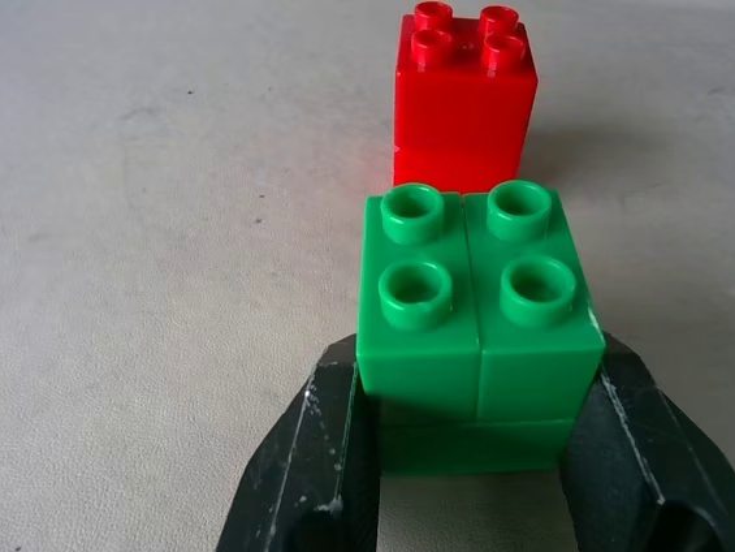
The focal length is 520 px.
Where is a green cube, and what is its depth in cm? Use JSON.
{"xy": [418, 344], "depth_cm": 6.8}
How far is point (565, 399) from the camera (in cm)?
7.5
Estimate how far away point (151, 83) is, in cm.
18.3
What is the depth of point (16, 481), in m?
0.090
